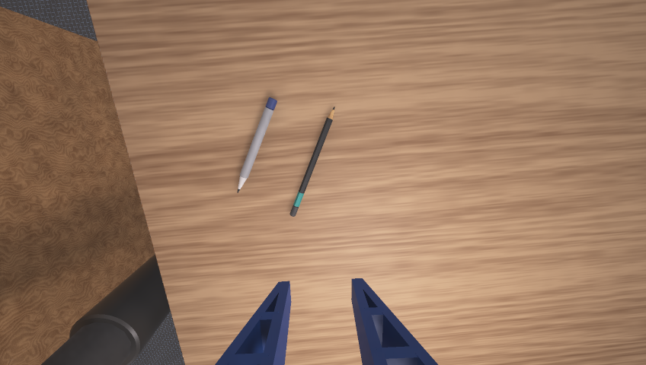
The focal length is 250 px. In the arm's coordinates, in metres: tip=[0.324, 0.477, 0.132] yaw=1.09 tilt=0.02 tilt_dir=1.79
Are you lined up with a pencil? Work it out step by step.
Pencil: at (312, 163)
Spot straight below the gripper: (315, 178)
Offset right in the image ≈ -0.002 m
Offset up in the image ≈ 0.019 m
Image right, in the arm's axes = (cos(yaw), sin(yaw)) = (cos(1.09), sin(1.09)) = (0.462, 0.887)
Image up, in the arm's axes = (-sin(yaw), cos(yaw)) = (-0.887, 0.462)
Move = offset right · image right + offset up · image up = -0.002 · (0.462, 0.887) + 0.019 · (-0.887, 0.462) = (-0.018, 0.007) m
New position = tip + move = (0.324, 0.477) + (-0.018, 0.007) = (0.306, 0.484) m
Length of the move = √((-0.018)² + 0.007²) = 0.019 m
Lined up (within 0.02 m)? 0.019 < 0.02, so yes
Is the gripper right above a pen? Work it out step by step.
Pen: at (257, 141)
Spot straight below the gripper: (315, 178)
Offset right in the image ≈ -0.065 m
Offset up in the image ≈ 0.049 m
Image right, in the arm's axes = (cos(yaw), sin(yaw)) = (cos(1.09), sin(1.09)) = (0.462, 0.887)
Image up, in the arm's axes = (-sin(yaw), cos(yaw)) = (-0.887, 0.462)
Move = offset right · image right + offset up · image up = -0.065 · (0.462, 0.887) + 0.049 · (-0.887, 0.462) = (-0.073, -0.035) m
New position = tip + move = (0.324, 0.477) + (-0.073, -0.035) = (0.251, 0.442) m
Length of the move = √((-0.073)² + (-0.035)²) = 0.081 m
Lined up (within 0.02 m)? 0.081 ≥ 0.02, so no
